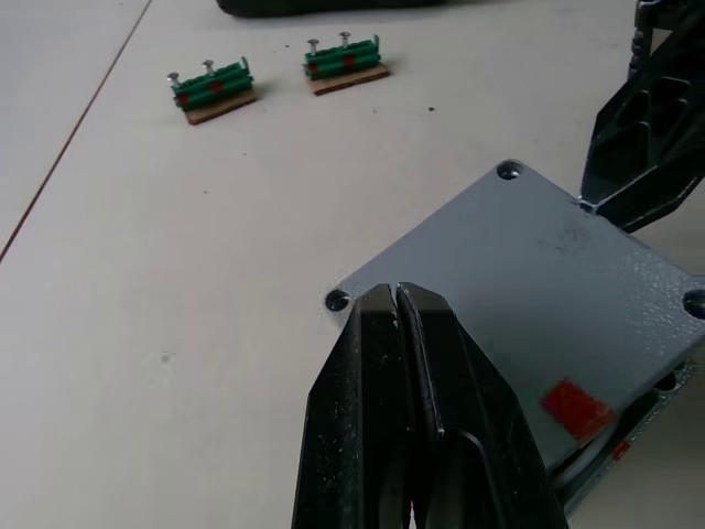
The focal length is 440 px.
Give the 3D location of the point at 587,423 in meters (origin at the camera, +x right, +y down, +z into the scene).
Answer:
(0.052, 0.035, 0.095)

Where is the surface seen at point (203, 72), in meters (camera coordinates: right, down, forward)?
(-0.100, -0.127, 0.286)

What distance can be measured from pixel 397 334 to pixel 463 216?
6.4 centimetres

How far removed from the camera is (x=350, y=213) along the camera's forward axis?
21.4 centimetres

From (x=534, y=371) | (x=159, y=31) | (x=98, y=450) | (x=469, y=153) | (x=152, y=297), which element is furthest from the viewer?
(x=159, y=31)

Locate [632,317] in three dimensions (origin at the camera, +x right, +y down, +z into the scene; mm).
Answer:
(67, 13, 102)

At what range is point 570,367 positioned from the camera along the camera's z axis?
99 mm

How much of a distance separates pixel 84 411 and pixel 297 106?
19.3cm

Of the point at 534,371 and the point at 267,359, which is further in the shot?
the point at 267,359

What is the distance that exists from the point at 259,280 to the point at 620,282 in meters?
0.141

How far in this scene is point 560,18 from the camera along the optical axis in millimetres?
292

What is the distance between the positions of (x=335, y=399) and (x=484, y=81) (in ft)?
0.824

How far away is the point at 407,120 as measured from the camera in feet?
0.813

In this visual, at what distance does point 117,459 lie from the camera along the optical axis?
0.158 meters

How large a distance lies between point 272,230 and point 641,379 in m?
0.161

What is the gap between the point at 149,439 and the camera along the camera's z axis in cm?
16.2

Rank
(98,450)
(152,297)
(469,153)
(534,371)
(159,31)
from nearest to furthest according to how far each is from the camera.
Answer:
(534,371) < (98,450) < (152,297) < (469,153) < (159,31)

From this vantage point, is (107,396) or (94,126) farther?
(94,126)

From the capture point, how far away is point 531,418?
0.316 ft

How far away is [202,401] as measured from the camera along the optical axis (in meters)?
0.169

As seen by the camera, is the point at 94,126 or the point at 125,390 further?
the point at 94,126

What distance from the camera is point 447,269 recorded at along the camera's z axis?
0.118 meters

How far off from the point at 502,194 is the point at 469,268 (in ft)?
0.084
